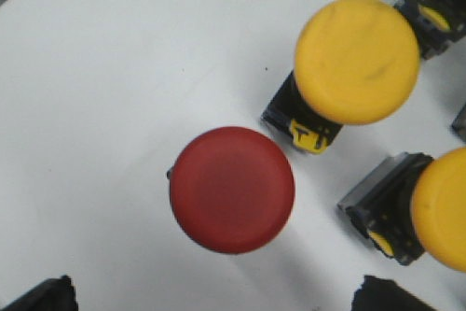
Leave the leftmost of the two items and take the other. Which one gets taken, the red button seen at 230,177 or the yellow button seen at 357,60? the yellow button
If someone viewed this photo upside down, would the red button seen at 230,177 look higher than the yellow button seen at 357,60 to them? yes
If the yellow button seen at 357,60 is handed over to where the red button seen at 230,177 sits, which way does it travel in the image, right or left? left
